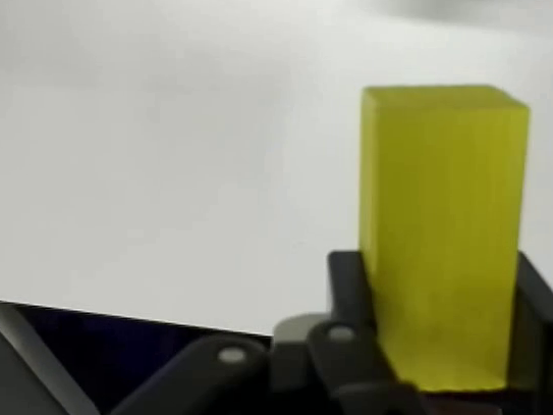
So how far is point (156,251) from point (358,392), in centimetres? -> Close to 20.1 centimetres.
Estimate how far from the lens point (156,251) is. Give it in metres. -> Roughly 0.295 metres.
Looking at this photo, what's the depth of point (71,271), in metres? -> Estimated at 0.312 metres.
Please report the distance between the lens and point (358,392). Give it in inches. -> Roughly 4.0 inches.
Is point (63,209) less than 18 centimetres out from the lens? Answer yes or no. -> no
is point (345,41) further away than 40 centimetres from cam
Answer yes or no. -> no
